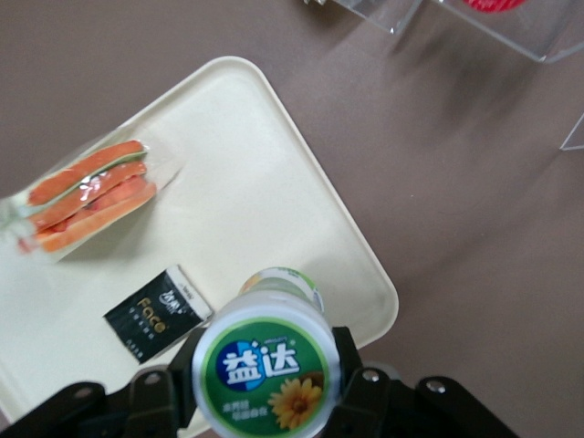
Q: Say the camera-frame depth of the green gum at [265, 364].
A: 0.124 m
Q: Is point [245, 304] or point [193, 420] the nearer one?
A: point [245, 304]
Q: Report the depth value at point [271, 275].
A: 0.198 m
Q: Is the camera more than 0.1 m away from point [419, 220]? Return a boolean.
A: true
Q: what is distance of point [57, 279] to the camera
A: 0.326 m
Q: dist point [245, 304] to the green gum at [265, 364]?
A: 0.022 m
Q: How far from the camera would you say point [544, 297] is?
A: 0.290 m
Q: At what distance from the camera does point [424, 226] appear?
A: 0.293 m
